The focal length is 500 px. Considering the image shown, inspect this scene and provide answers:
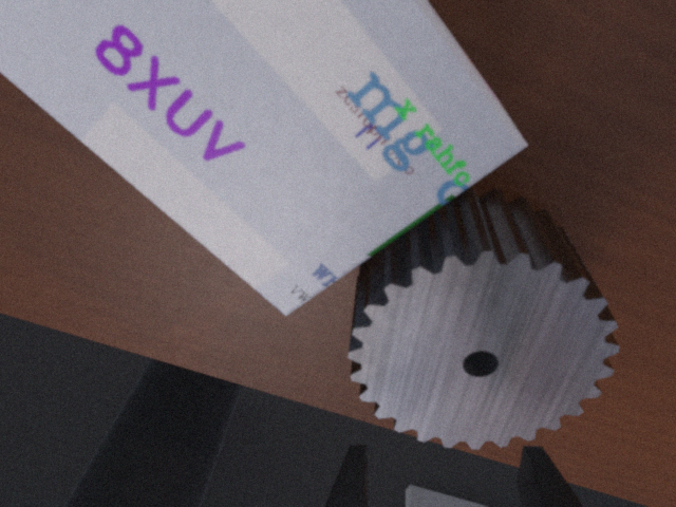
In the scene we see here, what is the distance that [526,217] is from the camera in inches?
3.37

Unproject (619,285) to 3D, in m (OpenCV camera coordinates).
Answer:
(0.059, 0.007, 0.100)

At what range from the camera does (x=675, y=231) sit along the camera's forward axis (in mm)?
92

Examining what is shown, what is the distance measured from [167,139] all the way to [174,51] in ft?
0.038

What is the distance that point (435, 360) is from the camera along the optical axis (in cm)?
8.5

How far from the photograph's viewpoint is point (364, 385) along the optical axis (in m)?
0.092

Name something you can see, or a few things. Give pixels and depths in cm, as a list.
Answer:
- gear [480, 313]: 7.9 cm

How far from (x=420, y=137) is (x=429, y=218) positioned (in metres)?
0.029

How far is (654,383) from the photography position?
0.372ft

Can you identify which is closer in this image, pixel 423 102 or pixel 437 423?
pixel 423 102

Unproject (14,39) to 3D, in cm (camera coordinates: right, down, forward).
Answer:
(-3.9, -2.6, 6.3)

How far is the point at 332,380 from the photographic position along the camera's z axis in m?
0.122

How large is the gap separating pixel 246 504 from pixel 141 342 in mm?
1840

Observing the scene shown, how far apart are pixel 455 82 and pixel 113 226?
3.00 inches

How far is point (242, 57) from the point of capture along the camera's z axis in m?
0.061

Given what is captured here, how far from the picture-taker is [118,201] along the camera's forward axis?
0.101m
